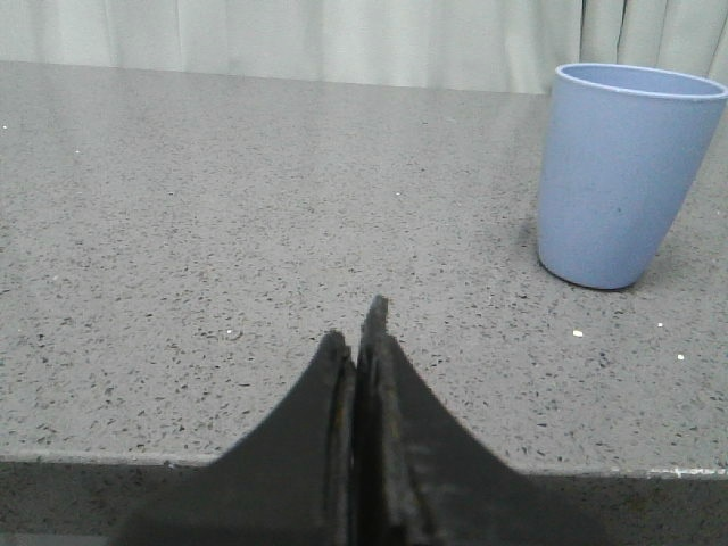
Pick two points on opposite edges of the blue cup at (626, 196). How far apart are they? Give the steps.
Actual size ~ 12.1 cm
Edge pixels: (614, 290), (643, 67)
Size in the image = sqrt((643 - 614)**2 + (290 - 67)**2) = 225 px
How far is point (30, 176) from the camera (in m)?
0.392
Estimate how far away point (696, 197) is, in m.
0.437
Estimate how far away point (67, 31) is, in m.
0.722
